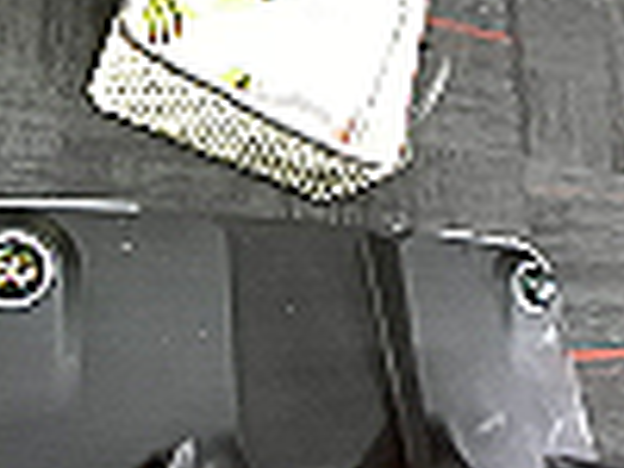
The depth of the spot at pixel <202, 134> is 28.6 inches.
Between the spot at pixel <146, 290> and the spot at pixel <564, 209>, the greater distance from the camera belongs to the spot at pixel <564, 209>.
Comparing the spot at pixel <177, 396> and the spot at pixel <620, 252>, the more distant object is the spot at pixel <620, 252>.
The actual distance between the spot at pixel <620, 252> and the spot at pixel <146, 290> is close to 44.7 inches.
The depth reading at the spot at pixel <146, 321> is 17.2 inches.
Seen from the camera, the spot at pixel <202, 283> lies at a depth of 18.5 inches.
